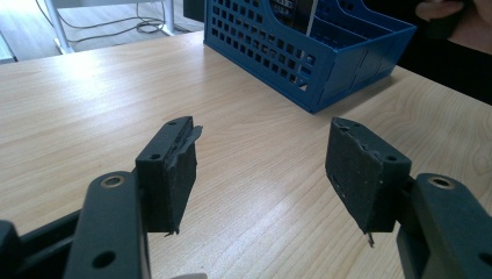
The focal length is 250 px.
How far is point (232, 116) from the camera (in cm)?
30.7
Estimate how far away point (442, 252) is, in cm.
5.3
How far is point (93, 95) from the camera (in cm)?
29.9
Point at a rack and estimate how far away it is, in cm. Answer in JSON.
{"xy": [313, 52], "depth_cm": 29.8}
